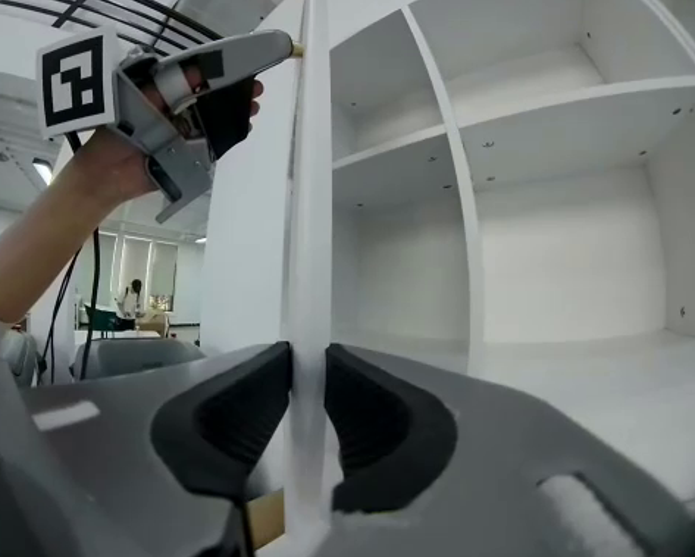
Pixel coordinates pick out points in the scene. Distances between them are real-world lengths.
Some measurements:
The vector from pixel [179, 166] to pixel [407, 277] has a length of 45.8 centimetres.
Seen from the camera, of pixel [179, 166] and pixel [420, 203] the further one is pixel [420, 203].
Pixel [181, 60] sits 7.4 centimetres from the camera.
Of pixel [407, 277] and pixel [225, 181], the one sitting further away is pixel [225, 181].
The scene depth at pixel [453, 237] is 43.4 centimetres.
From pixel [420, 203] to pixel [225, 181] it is 109.6 centimetres.
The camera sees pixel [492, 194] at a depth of 38.6 centimetres.
